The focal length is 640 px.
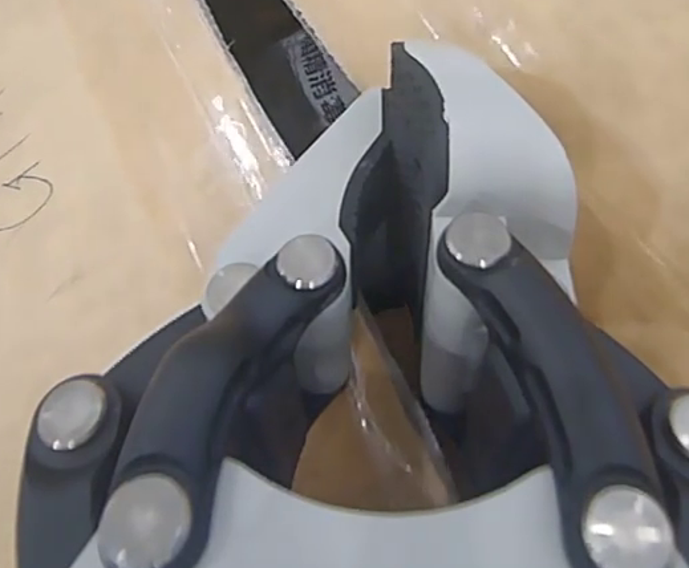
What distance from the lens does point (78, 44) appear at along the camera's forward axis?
16.4 cm

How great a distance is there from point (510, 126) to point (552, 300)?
0.029m

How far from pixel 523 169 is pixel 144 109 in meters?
0.103

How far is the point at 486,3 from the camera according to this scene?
126 mm

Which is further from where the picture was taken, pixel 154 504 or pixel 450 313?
pixel 450 313

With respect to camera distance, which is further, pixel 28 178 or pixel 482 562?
pixel 28 178

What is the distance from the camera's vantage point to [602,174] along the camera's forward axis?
0.376ft

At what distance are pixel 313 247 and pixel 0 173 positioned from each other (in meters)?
0.117

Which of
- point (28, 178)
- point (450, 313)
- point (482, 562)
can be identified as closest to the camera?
point (482, 562)

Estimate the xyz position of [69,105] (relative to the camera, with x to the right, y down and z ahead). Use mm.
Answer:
(-72, -45, 163)

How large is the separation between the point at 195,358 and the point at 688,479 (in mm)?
54

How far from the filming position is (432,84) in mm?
98

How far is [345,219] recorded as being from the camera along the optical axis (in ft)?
0.319

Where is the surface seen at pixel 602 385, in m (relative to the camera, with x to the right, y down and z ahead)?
(0.027, 0.011, 0.071)

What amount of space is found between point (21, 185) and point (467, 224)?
0.413 ft

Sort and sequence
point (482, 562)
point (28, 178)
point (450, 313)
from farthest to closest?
point (28, 178) > point (450, 313) > point (482, 562)

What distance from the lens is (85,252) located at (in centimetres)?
15.6

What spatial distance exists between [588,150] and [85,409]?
0.090m

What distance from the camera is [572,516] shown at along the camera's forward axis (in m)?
0.064

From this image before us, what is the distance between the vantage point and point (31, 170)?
0.164 metres

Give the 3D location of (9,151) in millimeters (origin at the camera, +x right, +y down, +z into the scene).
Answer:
(-87, -33, 167)

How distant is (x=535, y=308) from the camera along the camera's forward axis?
0.253 ft
